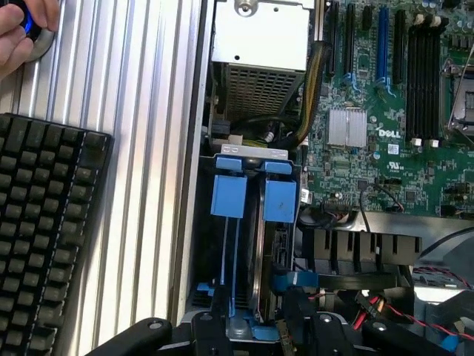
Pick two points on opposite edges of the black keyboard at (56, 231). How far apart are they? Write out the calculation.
Real span ≈ 22.2 cm
Edge pixels: (56, 124), (56, 337)
Span in pixels = 337 - 124 = 213 px
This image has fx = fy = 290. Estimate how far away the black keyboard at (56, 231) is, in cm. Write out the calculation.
Depth = focal length * real span / span in pixels = 290 * 22.2 / 213 = 30.2 cm
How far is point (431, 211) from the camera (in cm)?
33.2
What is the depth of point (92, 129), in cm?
34.5
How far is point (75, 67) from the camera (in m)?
0.350
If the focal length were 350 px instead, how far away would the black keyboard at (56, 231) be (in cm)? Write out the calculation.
Depth = focal length * real span / span in pixels = 350 * 22.2 / 213 = 36.5 cm
